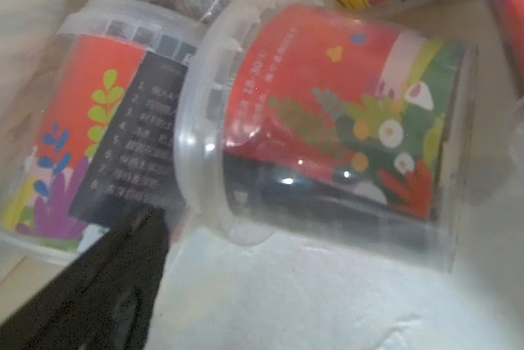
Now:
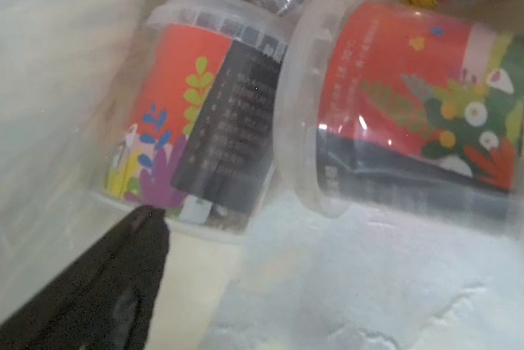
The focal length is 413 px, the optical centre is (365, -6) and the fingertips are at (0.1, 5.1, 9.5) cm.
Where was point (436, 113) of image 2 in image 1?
[348, 132]
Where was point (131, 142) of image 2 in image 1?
[29, 166]
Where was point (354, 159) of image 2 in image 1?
[261, 185]
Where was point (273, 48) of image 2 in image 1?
[191, 59]
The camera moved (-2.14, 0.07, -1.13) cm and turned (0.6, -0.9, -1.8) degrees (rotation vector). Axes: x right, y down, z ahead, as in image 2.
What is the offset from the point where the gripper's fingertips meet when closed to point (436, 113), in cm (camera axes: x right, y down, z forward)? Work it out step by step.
Same point in image 1: (348, 132)
Lens distortion: small
Corrected for the turn = (348, 132) rotated by (-0.6, 0.9, 1.8) degrees = (350, 136)
Disparity in x = 350 - 436 = -86 px
Pixels from centre = 350 - 365 = -15 px
Depth = (focal length × move right - pixels from centre × move ahead) / disparity = (413 × (-2.14) - (-15) × (-1.13)) / (-86) = (-883.82 - 16.95) / (-86) = -900.77 / (-86) = 10.5 cm
Right of the camera ≈ 1.8 cm
Down from the camera ≈ 2.8 cm
From the fingertips = (right, down, depth) - fingertips = (1.8, 2.8, 10.5) - (0.1, 5.1, 9.5) = (1.7, -2.3, 1.0) cm
Would closing now pinch that exact spot? no
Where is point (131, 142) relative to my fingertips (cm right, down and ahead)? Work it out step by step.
Same point in image 1: (29, 166)
Lens distortion: small
Corrected for the turn = (29, 166) rotated by (-0.6, 0.9, 1.8) degrees = (33, 158)
Disparity in x = 33 - 131 = -98 px
Pixels from centre = 33 - 365 = -332 px
Depth = (focal length × move right - pixels from centre × move ahead) / disparity = (413 × (-2.14) - (-332) × (-1.13)) / (-98) = (-883.82 - 375.16) / (-98) = -1258.98 / (-98) = 12.8 cm
Right of the camera ≈ -7.2 cm
Down from the camera ≈ 4.3 cm
From the fingertips = (right, down, depth) - fingertips = (-7.2, 4.3, 12.8) - (0.1, 5.1, 9.5) = (-7.3, -0.8, 3.3) cm
Would closing now pinch that exact spot? no
